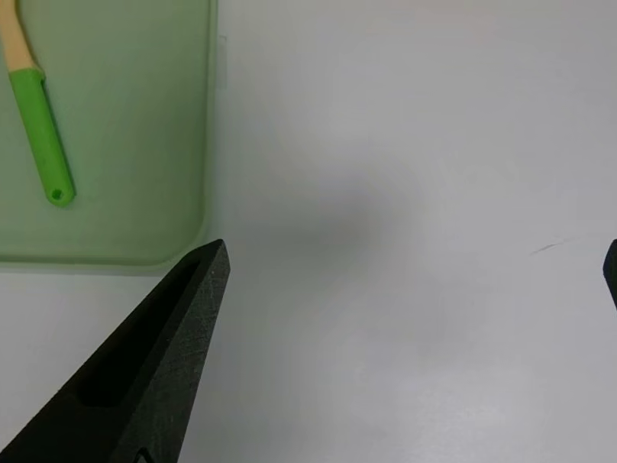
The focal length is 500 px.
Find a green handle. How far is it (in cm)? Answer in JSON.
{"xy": [27, 77], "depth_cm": 27.2}
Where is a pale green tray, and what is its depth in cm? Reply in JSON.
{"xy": [121, 50], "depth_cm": 28.7}
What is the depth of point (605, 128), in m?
0.303
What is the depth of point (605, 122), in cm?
30.3
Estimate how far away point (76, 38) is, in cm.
28.6
